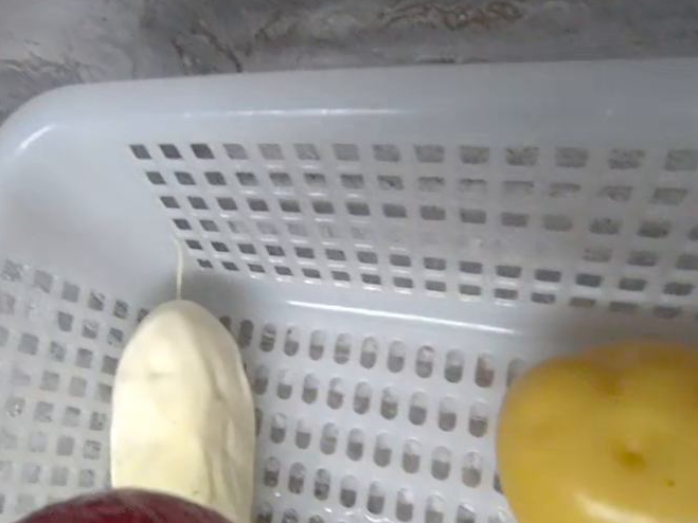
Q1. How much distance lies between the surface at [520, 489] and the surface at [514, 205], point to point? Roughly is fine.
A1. about 0.07 meters

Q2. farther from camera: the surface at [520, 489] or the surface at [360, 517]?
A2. the surface at [360, 517]

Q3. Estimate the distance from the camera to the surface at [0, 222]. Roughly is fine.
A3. about 0.21 meters

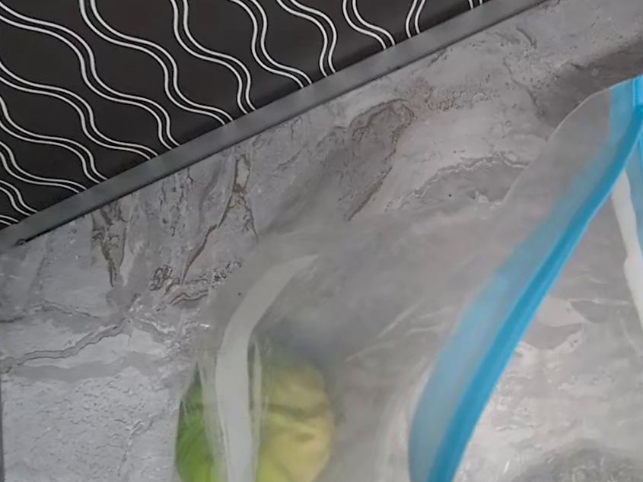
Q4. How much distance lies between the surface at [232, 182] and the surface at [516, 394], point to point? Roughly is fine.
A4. about 0.29 meters

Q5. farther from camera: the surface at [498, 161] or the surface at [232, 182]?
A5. the surface at [232, 182]

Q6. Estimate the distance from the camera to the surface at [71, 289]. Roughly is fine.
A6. about 0.51 meters

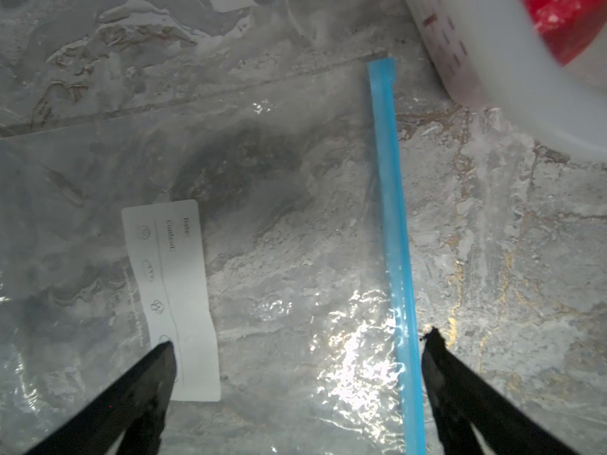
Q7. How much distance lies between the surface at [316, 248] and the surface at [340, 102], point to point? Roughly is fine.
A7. about 0.09 meters

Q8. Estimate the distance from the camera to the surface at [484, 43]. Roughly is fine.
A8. about 0.08 meters

